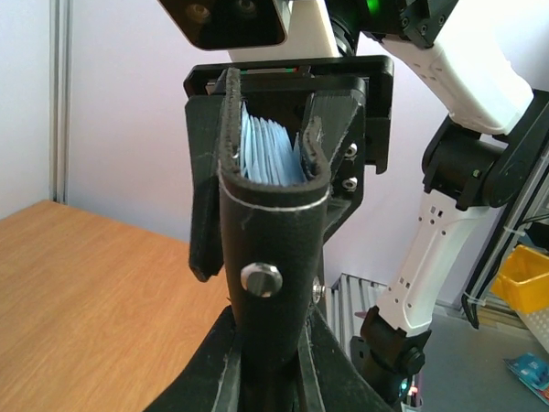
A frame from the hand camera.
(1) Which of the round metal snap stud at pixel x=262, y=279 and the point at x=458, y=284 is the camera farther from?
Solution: The point at x=458, y=284 is further away.
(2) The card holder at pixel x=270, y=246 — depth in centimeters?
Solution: About 6 cm from the camera.
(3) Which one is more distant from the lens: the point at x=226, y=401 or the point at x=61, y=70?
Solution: The point at x=61, y=70 sits farther back.
